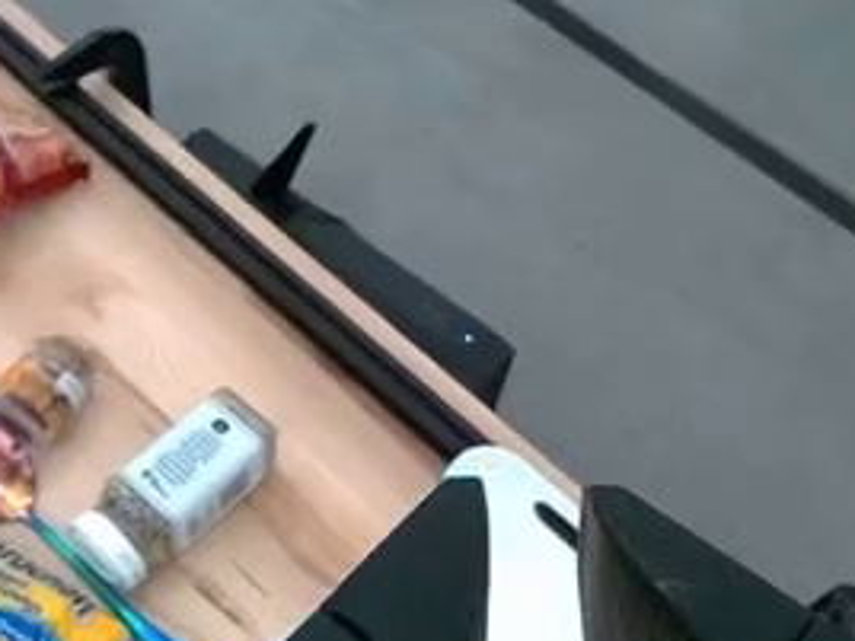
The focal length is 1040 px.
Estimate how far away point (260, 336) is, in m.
0.626
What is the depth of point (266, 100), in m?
1.972
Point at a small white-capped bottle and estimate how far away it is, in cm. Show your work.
Location: (180, 486)
Endpoints: (97, 557), (259, 418)
Size in the image = sqrt((259 - 97)**2 + (557 - 418)**2) = 213 px
Physical size ~ 10.6 cm
Distance = focal length * physical size / size in the image = 1040 * 10.6 / 213 = 51.8 cm
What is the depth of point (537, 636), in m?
0.487
